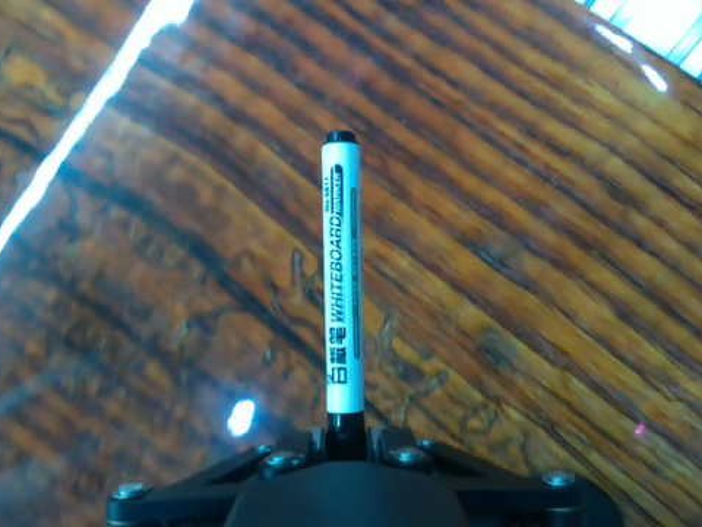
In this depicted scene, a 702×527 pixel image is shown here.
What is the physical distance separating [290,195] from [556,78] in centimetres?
18.4

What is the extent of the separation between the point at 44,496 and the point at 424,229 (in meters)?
0.36

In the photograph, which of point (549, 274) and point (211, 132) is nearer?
point (549, 274)

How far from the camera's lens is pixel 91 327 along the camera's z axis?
0.49 meters

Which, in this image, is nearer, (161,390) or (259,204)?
(259,204)

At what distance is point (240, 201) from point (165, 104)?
0.274 feet

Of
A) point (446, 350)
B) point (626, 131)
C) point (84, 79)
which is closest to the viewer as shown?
point (626, 131)

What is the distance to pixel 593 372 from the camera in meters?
0.42

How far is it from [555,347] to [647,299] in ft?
0.20

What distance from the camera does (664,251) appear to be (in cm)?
39.9

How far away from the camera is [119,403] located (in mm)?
490

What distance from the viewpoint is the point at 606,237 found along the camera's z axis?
405 mm

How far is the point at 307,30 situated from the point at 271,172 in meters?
0.10

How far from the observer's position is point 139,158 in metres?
0.46

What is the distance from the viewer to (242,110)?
443 mm

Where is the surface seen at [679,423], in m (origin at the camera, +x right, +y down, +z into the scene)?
(0.203, 0.099, 0.410)

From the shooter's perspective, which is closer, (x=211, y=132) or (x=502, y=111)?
(x=502, y=111)

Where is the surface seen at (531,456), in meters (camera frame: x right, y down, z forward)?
(0.118, 0.125, 0.432)

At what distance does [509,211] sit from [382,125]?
9.8 cm

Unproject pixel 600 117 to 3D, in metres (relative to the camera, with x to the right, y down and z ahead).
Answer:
(0.151, -0.088, 0.398)

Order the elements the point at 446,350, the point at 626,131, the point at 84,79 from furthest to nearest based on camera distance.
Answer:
the point at 84,79
the point at 446,350
the point at 626,131

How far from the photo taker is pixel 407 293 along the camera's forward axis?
0.43 meters

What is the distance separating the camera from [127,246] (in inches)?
18.57
